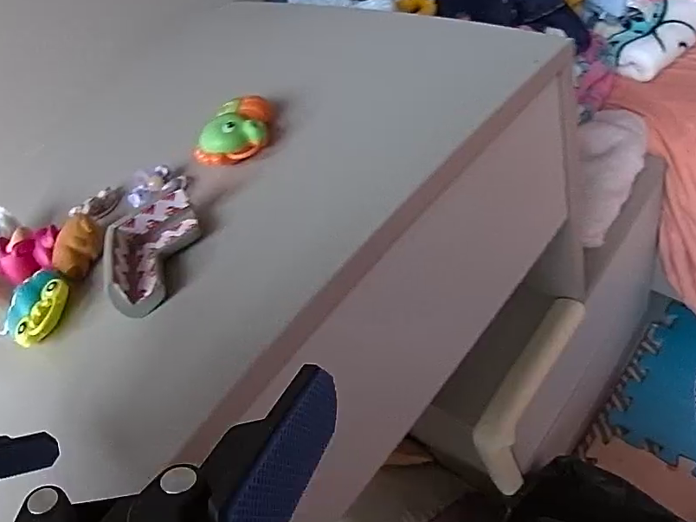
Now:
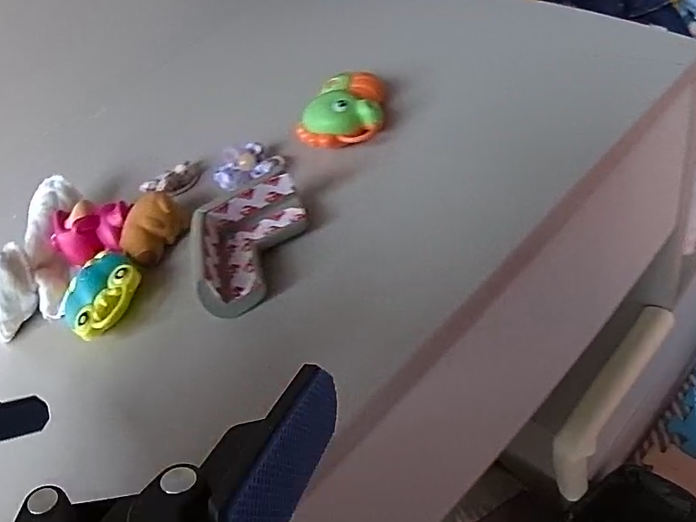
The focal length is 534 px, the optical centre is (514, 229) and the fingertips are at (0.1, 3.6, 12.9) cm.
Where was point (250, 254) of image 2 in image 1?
[153, 260]
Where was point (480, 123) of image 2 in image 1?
[350, 133]
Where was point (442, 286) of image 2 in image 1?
[304, 276]
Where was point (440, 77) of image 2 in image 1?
[322, 95]
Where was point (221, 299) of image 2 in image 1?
[129, 301]
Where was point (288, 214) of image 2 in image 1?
[184, 224]
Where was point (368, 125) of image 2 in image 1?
[253, 143]
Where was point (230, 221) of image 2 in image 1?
[138, 234]
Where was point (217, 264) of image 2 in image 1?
[126, 271]
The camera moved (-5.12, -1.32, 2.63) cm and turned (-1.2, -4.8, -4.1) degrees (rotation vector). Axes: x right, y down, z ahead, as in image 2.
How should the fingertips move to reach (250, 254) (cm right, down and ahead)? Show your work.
Match in image 1: (153, 260)
Lens distortion: too large to triangulate
Depth by eye ≈ 23.5 cm
Right of the camera ≈ -12.7 cm
Down from the camera ≈ 1.2 cm
From the fingertips = (right, down, depth) − fingertips = (-12.7, 1.2, 23.5) − (0.1, 3.6, 12.9) = (-12.8, -2.4, 10.6) cm
Would closing now pinch that exact spot? no
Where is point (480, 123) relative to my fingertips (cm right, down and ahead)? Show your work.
Match in image 1: (350, 133)
Lens distortion: too large to triangulate
Depth by eye ≈ 30.0 cm
Right of the camera = (x − centre x) × depth / focal length = (480 − 514) × 30.0 / 534 = -1.9 cm
Down from the camera = (y − centre y) × depth / focal length = (123 − 229) × 30.0 / 534 = -6.0 cm
From the fingertips = (right, down, depth) − fingertips = (-1.9, -6.0, 30.0) − (0.1, 3.6, 12.9) = (-2.0, -9.6, 17.1) cm
Would closing now pinch that exact spot? no
